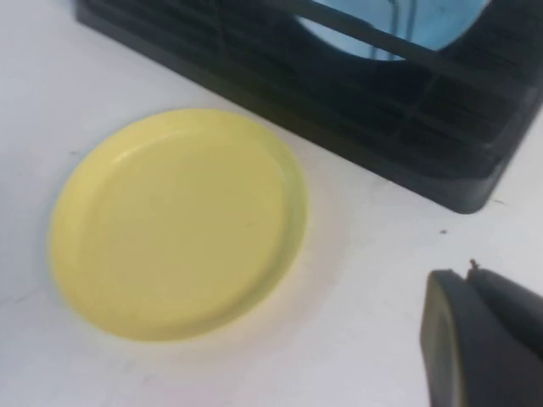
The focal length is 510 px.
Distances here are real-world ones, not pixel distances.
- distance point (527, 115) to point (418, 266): 133 millimeters
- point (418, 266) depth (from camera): 357 millimeters
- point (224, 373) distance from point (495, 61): 291 millimeters
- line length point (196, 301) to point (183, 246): 45 millimeters
